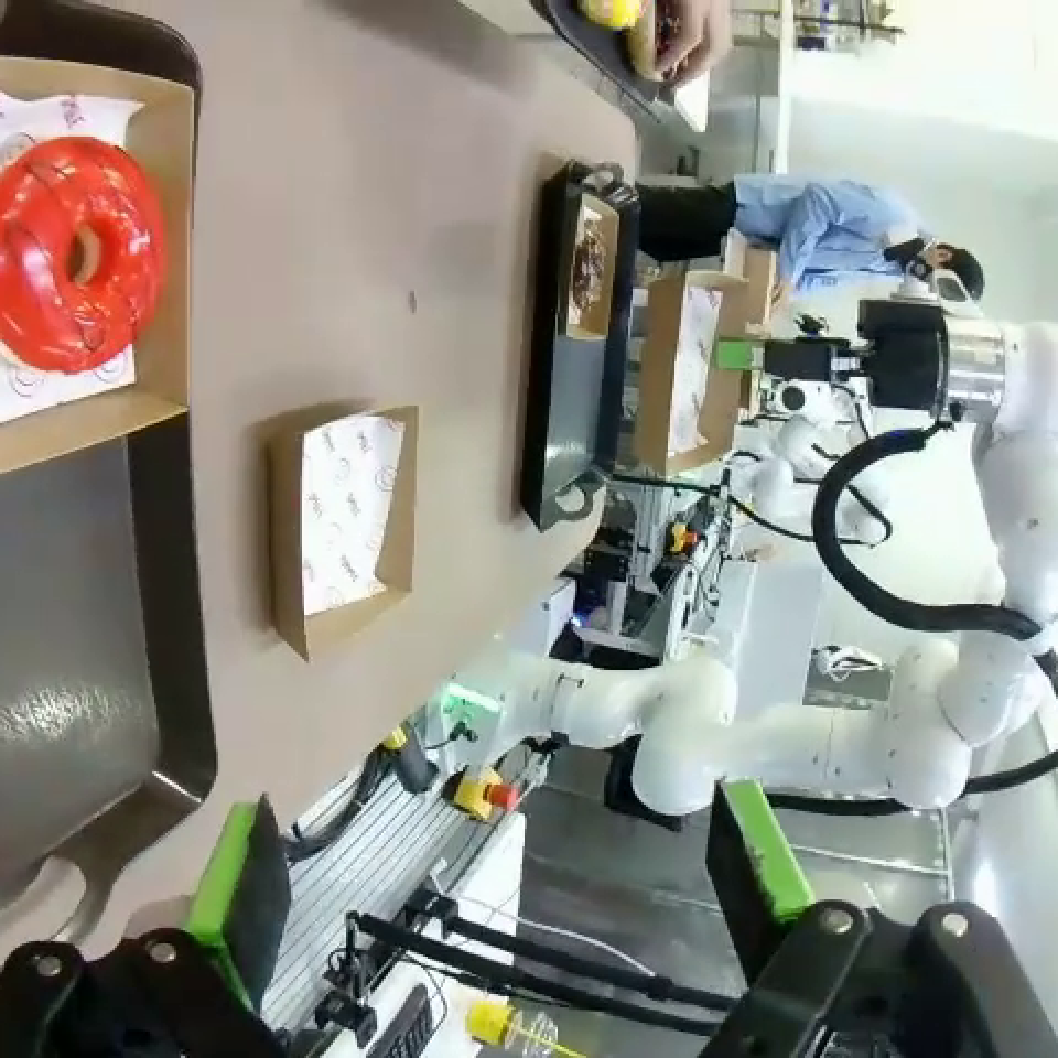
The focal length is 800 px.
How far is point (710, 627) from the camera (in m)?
2.809
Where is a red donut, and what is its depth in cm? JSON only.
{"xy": [65, 254], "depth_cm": 24.5}
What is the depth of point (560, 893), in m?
4.076
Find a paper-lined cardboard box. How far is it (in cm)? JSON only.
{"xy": [668, 292], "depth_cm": 55.3}
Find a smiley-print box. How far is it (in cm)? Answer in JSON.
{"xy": [340, 461], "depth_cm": 52.7}
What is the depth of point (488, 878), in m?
1.307
